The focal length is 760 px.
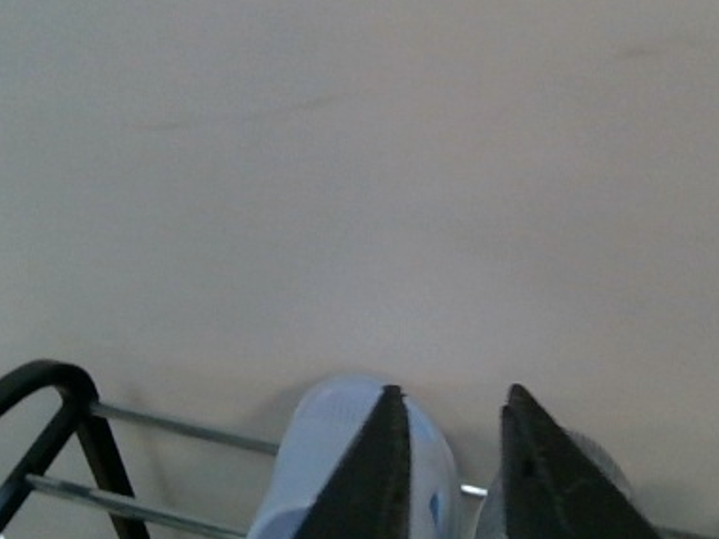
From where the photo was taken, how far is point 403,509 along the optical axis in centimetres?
7.8

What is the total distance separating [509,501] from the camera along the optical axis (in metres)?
0.092

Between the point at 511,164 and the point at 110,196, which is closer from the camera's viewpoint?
the point at 511,164

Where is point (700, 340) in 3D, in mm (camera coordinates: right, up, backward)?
(173, -36, -377)

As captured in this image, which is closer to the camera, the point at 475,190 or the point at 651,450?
the point at 475,190

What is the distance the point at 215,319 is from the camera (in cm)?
46.7

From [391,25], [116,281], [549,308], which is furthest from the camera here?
[116,281]

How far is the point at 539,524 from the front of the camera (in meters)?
0.080

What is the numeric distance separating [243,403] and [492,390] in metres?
0.171

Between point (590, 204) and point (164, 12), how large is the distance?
0.218 metres

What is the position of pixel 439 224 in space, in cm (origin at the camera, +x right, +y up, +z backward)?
(4.0, 2.3, -37.8)

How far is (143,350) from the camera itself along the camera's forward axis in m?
0.505

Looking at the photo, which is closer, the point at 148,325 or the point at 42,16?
the point at 42,16

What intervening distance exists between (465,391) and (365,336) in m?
0.068

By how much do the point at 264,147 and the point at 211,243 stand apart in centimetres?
7.7

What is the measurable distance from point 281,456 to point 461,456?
5.20 inches

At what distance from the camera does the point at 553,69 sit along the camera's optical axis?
0.314m

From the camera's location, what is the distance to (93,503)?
1.452 feet

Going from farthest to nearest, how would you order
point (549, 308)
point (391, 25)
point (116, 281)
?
1. point (116, 281)
2. point (549, 308)
3. point (391, 25)

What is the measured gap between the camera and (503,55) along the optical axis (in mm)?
317

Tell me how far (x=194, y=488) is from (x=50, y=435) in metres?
0.154

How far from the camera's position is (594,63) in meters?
0.308

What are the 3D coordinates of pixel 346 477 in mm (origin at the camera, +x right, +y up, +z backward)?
(-1, -21, -79)
